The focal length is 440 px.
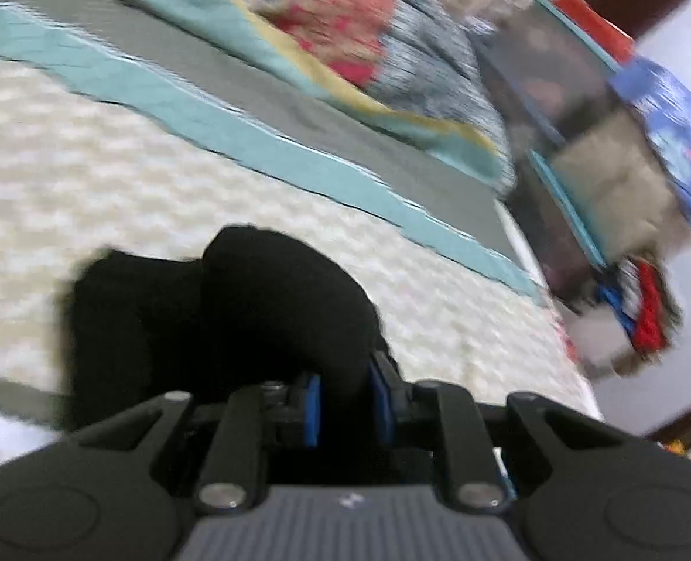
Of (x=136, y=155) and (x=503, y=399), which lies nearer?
(x=136, y=155)

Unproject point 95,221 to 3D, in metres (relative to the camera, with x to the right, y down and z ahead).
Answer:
(-0.175, -0.040, 0.268)

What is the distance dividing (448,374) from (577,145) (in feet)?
2.826

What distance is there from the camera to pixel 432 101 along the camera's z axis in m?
0.828

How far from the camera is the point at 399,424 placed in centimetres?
9.6

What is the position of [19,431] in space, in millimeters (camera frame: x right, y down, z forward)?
(-166, 78, 167)

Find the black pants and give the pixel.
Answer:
(223, 306)

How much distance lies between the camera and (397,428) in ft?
0.316

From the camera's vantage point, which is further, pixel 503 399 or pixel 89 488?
pixel 503 399

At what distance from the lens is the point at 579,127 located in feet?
3.512

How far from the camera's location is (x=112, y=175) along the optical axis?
0.301m

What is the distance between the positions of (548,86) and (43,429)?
1429 mm

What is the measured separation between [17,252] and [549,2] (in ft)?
5.311

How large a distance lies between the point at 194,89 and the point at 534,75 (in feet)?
3.860

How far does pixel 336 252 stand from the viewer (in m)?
0.458

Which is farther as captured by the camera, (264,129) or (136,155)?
(264,129)

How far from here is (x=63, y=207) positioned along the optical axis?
0.254 m

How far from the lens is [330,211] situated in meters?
0.494
